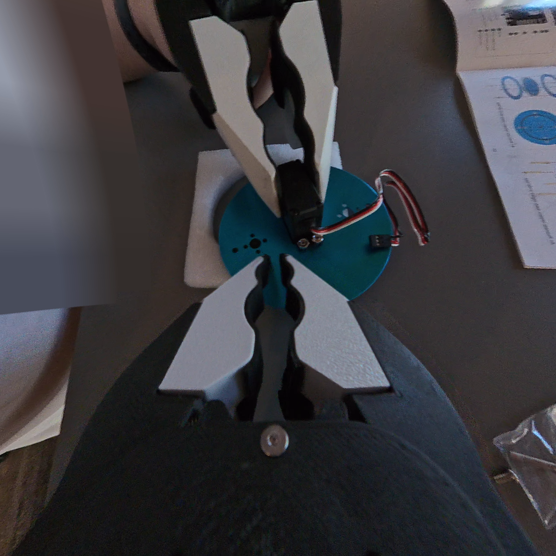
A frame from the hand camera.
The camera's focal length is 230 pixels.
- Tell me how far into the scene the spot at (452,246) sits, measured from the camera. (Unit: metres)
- It's about 0.168 metres away.
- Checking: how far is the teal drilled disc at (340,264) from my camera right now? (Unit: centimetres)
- Around 15.3 centimetres.
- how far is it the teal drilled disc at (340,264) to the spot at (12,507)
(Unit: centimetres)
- Best guess: 183.0 centimetres.
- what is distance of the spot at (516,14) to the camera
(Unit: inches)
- It's about 9.0 inches away.
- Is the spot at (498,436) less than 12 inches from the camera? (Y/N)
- Y
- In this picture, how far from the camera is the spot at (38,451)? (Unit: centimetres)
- It's roughly 111.6 centimetres from the lens.
